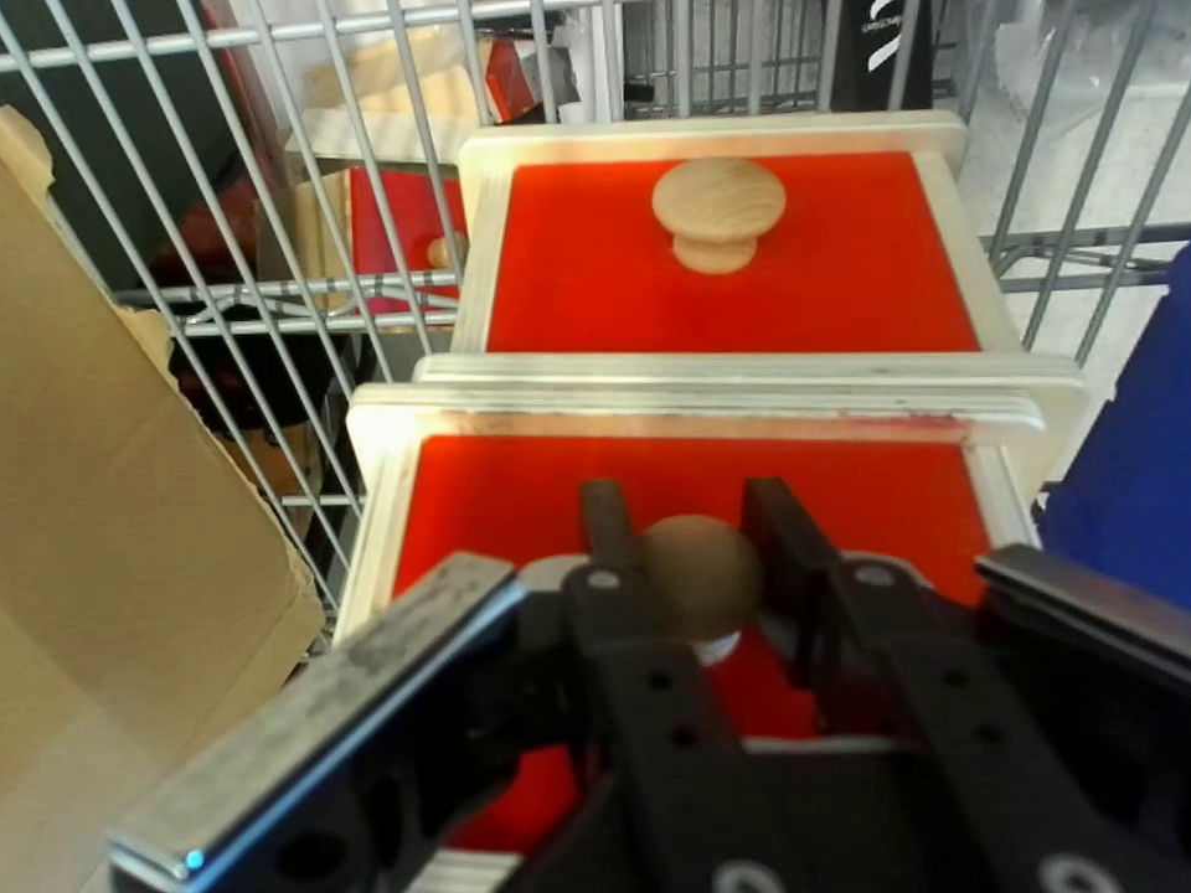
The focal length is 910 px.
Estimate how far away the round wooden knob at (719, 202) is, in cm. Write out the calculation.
Real size ≈ 3.0 cm
Endpoints: (699, 161), (749, 262)
Size in pixels = √((749 - 699)² + (262 - 161)²) = 113 px
Distance = focal length · real size / size in pixels = 910 · 3.0 / 113 = 24.2 cm
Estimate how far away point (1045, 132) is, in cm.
74.0
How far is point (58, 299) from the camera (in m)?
0.33
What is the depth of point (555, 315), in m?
0.23
